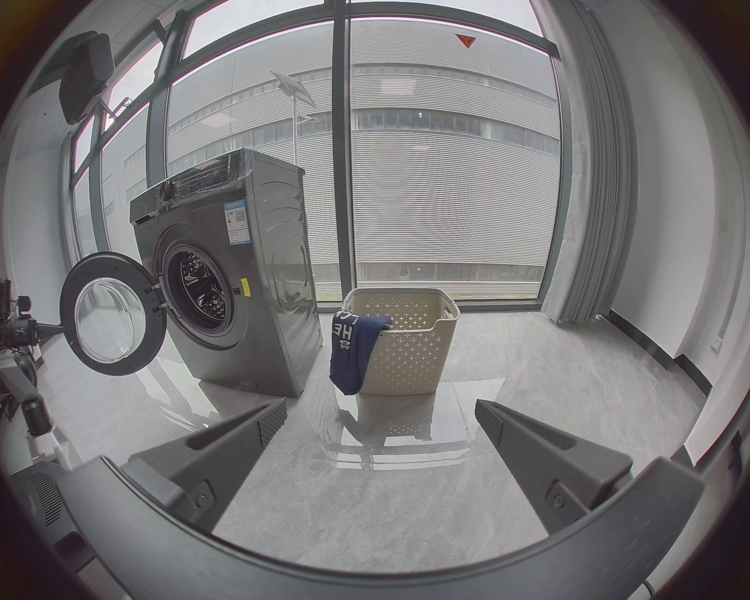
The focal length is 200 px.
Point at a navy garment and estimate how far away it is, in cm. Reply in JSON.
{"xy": [355, 334], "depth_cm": 56.4}
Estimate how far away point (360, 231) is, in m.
1.182
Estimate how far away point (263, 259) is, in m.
0.495
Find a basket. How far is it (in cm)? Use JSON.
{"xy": [410, 353], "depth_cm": 63.8}
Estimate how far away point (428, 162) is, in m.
1.002
